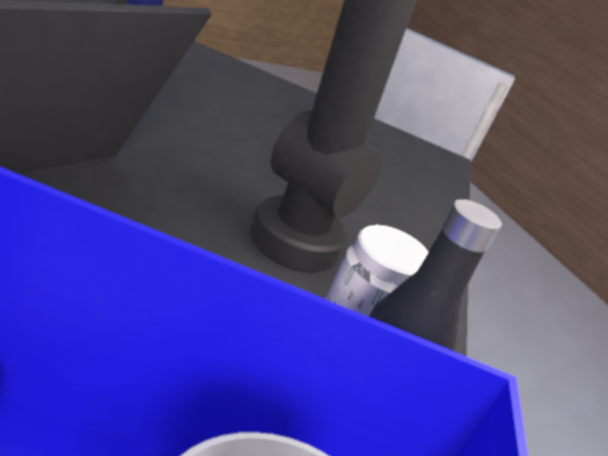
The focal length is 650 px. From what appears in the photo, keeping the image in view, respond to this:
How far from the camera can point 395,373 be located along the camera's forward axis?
37.6 cm

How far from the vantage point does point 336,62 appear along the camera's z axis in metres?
0.594

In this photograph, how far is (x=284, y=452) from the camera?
0.269 m

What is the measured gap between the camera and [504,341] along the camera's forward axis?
226.5 cm

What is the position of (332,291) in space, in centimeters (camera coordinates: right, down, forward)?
(2.4, 5.1, 53.4)

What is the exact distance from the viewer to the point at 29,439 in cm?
42.5

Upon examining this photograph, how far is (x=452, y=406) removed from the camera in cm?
38.0

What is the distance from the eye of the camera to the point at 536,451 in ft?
6.050

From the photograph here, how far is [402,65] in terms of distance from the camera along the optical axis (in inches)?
72.84

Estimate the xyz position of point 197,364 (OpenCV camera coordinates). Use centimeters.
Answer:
(-6.5, 8.3, 40.1)

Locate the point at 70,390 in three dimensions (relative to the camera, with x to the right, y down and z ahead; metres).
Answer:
(-0.152, 0.106, 0.432)

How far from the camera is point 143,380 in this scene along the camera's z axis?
41.5 cm
